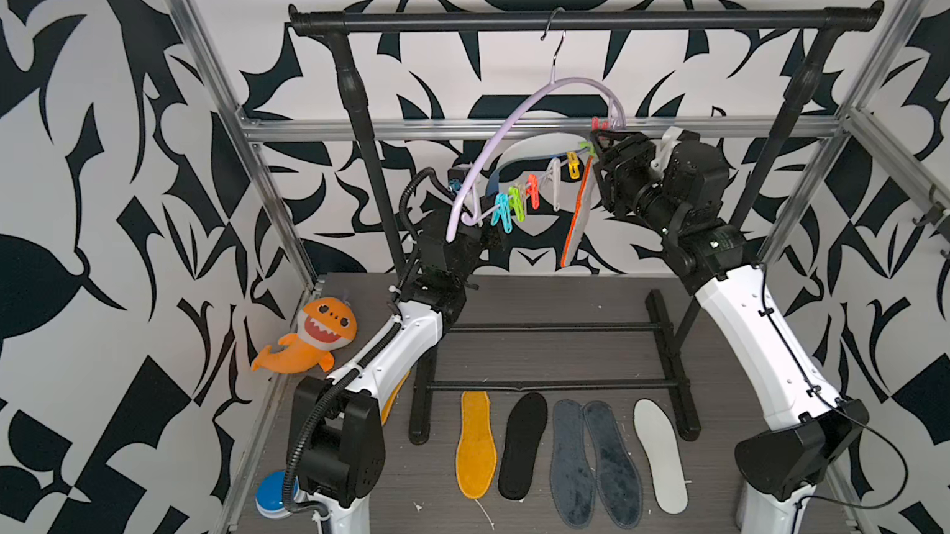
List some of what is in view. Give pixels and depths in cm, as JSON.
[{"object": "black foam insole", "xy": [528, 420], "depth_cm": 97.9}, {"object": "orange shark plush toy", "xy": [325, 324], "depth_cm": 102.4}, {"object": "black garment rack", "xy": [825, 19], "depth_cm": 53.4}]
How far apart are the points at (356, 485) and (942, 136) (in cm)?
99.8
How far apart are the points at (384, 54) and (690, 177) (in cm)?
62.8
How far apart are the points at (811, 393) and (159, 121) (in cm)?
99.2
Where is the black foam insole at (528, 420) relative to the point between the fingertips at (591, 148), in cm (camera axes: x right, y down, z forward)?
-8.5, 46.0, 27.2
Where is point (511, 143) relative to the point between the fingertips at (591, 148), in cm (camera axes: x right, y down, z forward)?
-12.0, -3.9, 7.7
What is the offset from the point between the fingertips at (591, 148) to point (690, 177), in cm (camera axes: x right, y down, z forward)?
8.4, 9.9, -17.2
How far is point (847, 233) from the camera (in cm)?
95.5
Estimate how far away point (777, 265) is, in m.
1.200
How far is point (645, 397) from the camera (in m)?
1.008
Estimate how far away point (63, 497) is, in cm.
58.6
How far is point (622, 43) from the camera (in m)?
0.837
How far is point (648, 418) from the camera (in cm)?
97.0
